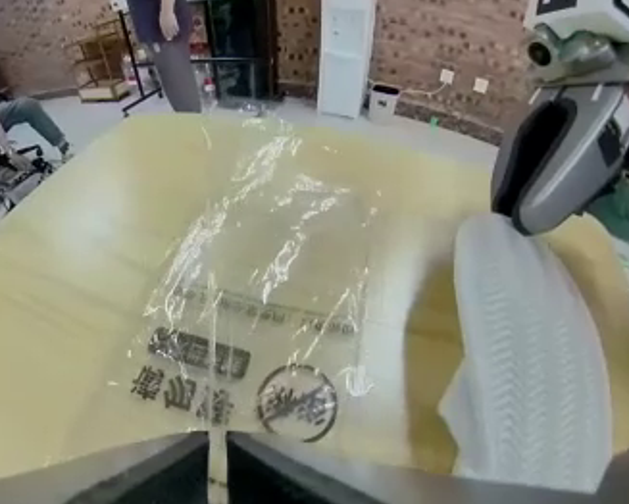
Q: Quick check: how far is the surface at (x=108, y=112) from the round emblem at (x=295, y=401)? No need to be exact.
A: 3097 millimeters.
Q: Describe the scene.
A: A clear plastic bag with dark printing lies on a pale yellow table, and a gripper on the right holds a white, textured item. Another gripper's dark tips show at the bottom edge. Behind the table are a patterned brick wall, a tall white cabinet or appliance, and parts of people.
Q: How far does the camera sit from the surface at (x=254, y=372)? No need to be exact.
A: 133 millimeters.
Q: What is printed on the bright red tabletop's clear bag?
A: The tabletop is pale yellow, not red, and the clear bag on it has dark characters and a round mark.
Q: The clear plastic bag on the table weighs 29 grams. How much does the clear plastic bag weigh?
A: 29 grams
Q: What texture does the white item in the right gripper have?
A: It has rows of small, raised, chevron-like ridges.
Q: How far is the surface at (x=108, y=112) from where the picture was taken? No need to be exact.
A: 2173 millimeters.
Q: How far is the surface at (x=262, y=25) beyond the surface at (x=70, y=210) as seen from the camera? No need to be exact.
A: 1545 millimeters.
